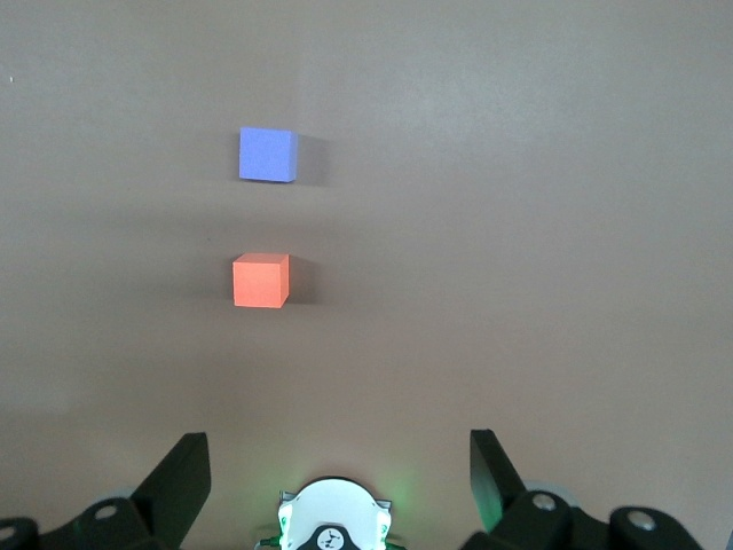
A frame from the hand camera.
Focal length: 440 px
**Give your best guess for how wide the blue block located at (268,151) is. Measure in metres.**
Around 0.067 m, I'd say.

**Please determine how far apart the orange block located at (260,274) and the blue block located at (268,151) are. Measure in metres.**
It's about 0.154 m.

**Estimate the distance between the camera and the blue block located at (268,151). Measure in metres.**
I'd estimate 0.528 m.

